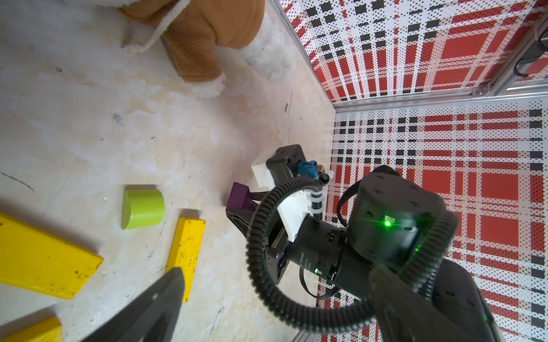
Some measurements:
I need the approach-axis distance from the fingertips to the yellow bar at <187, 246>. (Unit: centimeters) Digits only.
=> 9.8
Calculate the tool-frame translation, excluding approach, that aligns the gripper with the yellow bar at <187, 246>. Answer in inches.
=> left by 4.0, down by 3.4
